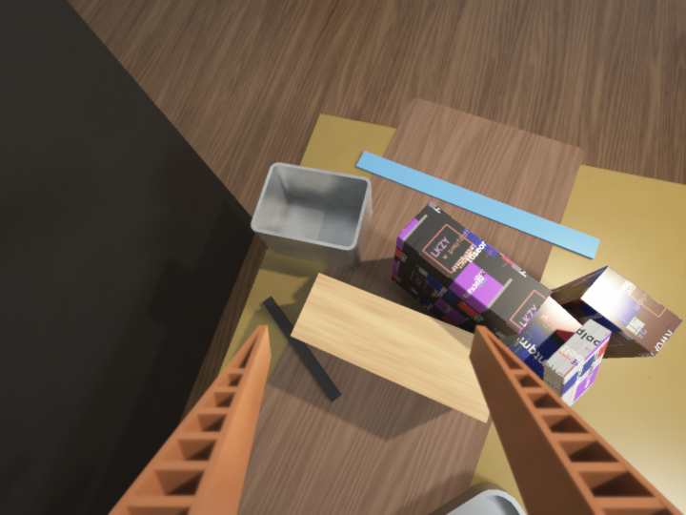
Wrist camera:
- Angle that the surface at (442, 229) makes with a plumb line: 90°
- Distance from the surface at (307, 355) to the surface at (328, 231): 148 millimeters
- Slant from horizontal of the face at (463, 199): 0°
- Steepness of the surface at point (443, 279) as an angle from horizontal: 89°
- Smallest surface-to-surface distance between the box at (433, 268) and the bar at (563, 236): 79 millimeters
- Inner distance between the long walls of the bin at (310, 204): 76 millimeters
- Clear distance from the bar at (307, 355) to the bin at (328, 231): 53 millimeters
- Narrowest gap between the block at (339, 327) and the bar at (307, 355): 7 millimeters
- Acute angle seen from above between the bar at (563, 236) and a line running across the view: 27°
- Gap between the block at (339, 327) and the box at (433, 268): 5 millimeters
